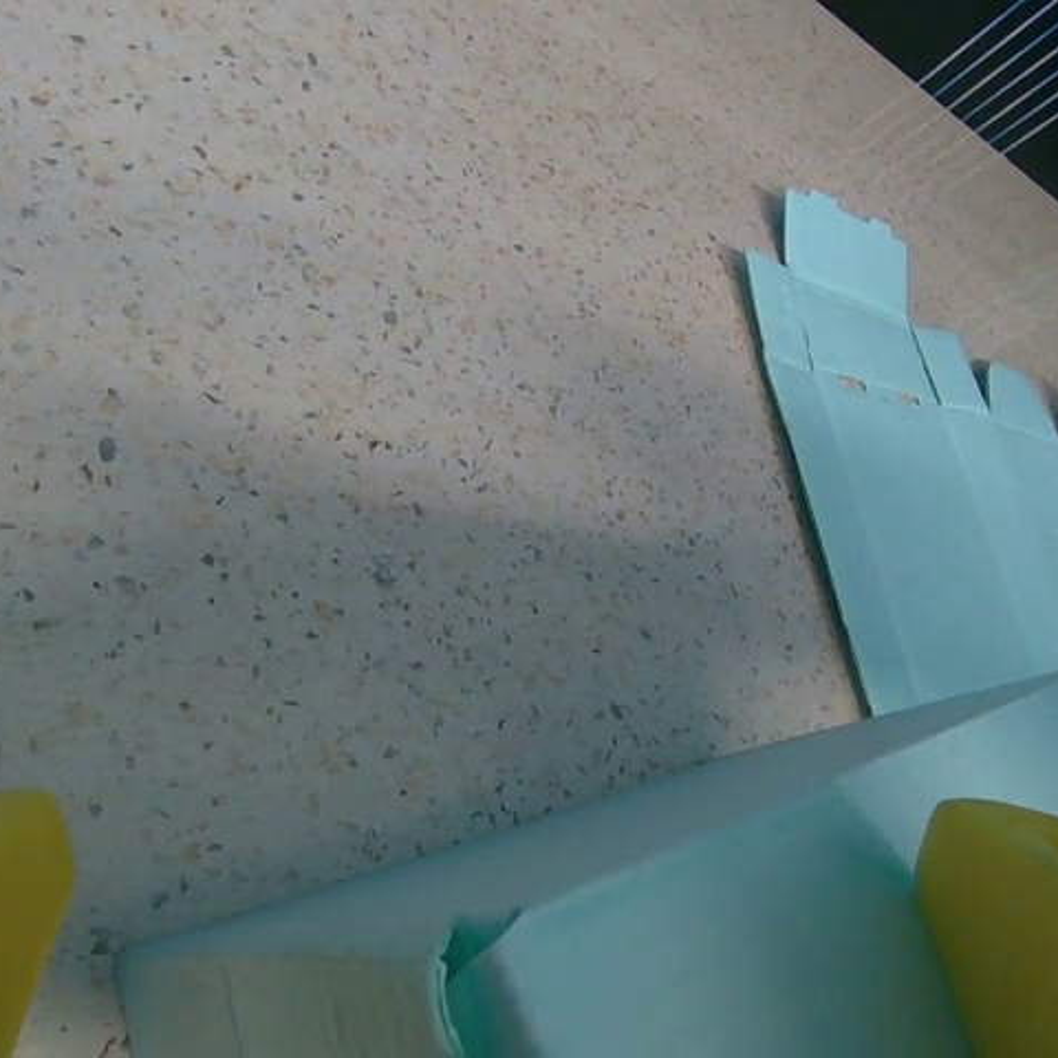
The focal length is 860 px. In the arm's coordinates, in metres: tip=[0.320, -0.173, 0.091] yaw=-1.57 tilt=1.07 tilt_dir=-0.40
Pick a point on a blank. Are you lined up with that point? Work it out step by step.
Blank: at (964, 532)
Where the gripper would land if lowered vertically: (489, 843)
Offset right in the picture ~ 0.304 m
Offset up in the picture ~ 0.157 m
Picture right, in the arm's axes = (cos(yaw), sin(yaw)) = (cos(-1.57), sin(-1.57)) = (0.001, -1.000)
Picture up, in the arm's axes = (-sin(yaw), cos(yaw)) = (1.000, 0.001)
Move = offset right * picture right + offset up * picture up = 0.304 * (0.001, -1.000) + 0.157 * (1.000, 0.001) = (0.157, -0.304) m
Target = tip + move = (0.320, -0.173) + (0.157, -0.304) = (0.477, -0.477) m
Length of the move = sqrt(0.157**2 + (-0.304)**2) = 0.342 m
Lined up (within 0.02 m)? 0.342 >= 0.02, so no
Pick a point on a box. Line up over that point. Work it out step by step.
Box: at (699, 904)
Where the gripper would land if lowered vertically: (489, 843)
Offset right in the picture ~ 0.010 m
Offset up in the picture ~ -0.007 m
Picture right, in the arm's axes = (cos(yaw), sin(yaw)) = (cos(-1.57), sin(-1.57)) = (0.001, -1.000)
Picture up, in the arm's axes = (-sin(yaw), cos(yaw)) = (1.000, 0.001)
Move = offset right * picture right + offset up * picture up = 0.010 * (0.001, -1.000) + (-0.007) * (1.000, 0.001) = (-0.007, -0.010) m
Target = tip + move = (0.320, -0.173) + (-0.007, -0.010) = (0.313, -0.183) m
Length of the move = sqrt((-0.007)**2 + (-0.010)**2) = 0.012 m
Lined up before the move (within 0.02 m)? 0.012 < 0.02, so yes
